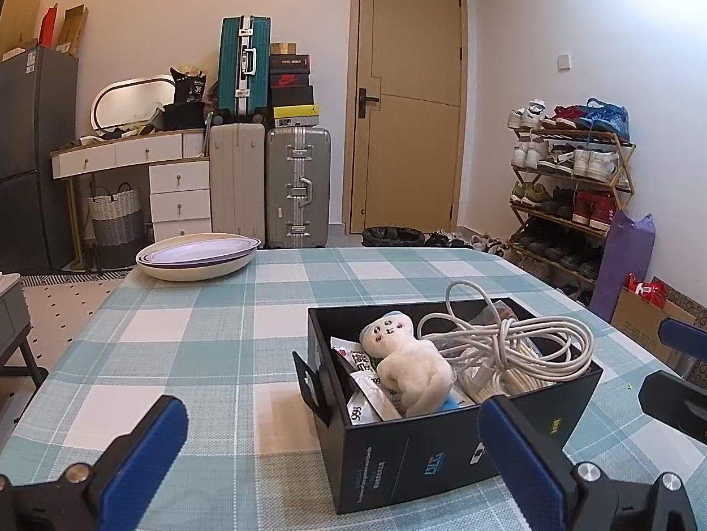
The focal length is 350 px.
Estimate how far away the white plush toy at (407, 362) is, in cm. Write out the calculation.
Physical size ≈ 3.6 cm
Edge pixels: (382, 382), (433, 344)
Size in pixels = √((433 − 382)² + (382 − 344)²) = 64 px
Distance from the camera = focal length × physical size / size in pixels = 350 × 3.6 / 64 = 19.7 cm
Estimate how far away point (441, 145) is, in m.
2.34
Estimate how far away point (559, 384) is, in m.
0.16
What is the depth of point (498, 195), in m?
2.12
